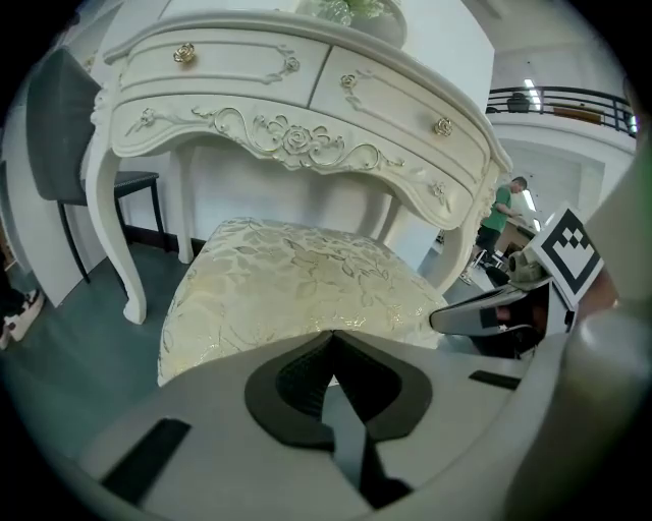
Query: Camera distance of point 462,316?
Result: 12.6 centimeters
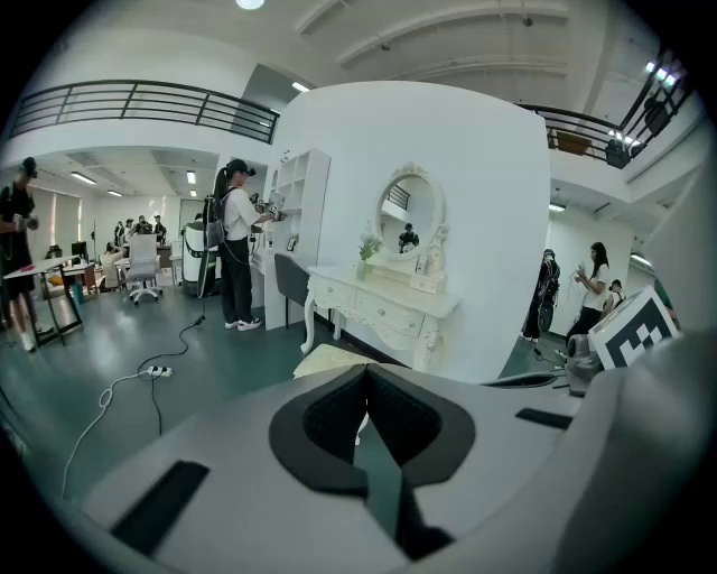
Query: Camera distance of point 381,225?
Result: 131.4 centimeters
